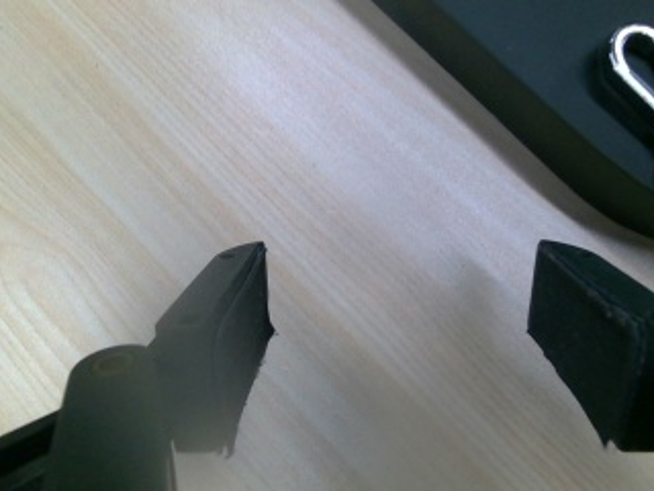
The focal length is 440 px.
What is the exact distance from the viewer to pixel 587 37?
0.132 m

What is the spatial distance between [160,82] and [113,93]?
1.7 cm

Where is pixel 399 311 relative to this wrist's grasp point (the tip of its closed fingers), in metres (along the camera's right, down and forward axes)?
(0.005, 0.012, 0.026)

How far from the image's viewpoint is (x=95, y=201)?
155mm

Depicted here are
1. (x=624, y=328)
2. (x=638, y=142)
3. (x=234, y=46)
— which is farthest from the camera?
(x=234, y=46)

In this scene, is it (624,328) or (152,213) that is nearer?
(624,328)

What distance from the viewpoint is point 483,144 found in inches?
5.36

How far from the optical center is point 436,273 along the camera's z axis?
0.136m

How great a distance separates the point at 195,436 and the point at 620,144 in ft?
0.455

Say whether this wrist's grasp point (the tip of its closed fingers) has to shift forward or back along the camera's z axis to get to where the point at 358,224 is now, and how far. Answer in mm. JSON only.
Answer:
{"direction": "forward", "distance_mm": 30}

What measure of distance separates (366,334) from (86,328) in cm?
9.3

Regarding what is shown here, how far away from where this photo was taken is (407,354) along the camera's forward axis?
136 mm

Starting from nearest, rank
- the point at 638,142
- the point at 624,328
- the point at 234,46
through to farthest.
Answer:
the point at 624,328 < the point at 638,142 < the point at 234,46

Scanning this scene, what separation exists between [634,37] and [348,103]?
3.51 inches

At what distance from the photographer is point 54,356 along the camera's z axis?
153mm

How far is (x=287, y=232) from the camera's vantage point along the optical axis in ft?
0.474

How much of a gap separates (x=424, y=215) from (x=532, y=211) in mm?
33

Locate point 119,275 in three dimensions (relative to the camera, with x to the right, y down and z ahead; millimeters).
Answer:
(-68, 10, 152)

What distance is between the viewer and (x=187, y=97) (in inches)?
6.02

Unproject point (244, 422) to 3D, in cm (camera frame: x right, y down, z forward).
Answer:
(-2.6, 5.6, 14.2)

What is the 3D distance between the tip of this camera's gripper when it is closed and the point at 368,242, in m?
0.030

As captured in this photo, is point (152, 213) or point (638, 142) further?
point (152, 213)

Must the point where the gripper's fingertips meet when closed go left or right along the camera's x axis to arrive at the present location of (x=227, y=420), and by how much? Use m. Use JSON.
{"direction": "left", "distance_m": 0.034}

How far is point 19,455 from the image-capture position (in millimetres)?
62

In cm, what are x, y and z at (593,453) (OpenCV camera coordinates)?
(7.9, 6.1, 12.4)

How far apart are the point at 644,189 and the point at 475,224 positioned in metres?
0.046

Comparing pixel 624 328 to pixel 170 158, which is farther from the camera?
pixel 170 158
